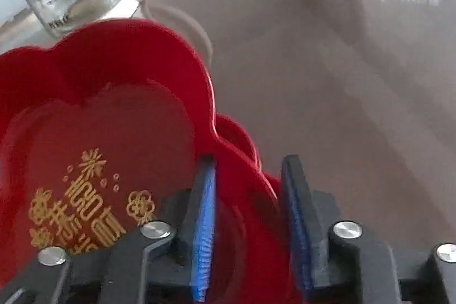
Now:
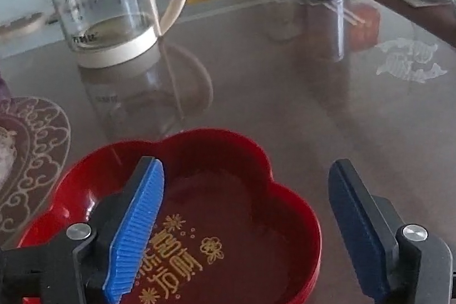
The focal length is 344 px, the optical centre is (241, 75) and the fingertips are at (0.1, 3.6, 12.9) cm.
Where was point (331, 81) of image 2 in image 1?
[342, 13]
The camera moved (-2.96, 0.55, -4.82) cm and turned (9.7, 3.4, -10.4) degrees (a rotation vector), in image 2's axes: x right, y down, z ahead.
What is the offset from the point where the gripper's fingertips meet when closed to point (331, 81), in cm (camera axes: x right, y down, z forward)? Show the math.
Same point in image 1: (342, 13)
Lens distortion: small
With the camera's turn undone = (342, 13) rotated by (-9.7, -3.4, 10.4) degrees = (323, 89)
Shift in x = 323 − 331 = -8 px, too small to triangulate
Depth by eye ≈ 36.9 cm
Right of the camera ≈ 9.9 cm
Down from the camera ≈ 0.7 cm
Offset = (right, down, depth) − fingertips = (9.9, 0.7, 36.9) − (0.1, 3.6, 12.9) = (9.8, -2.9, 24.0) cm
Is that point where the fingertips would close? no
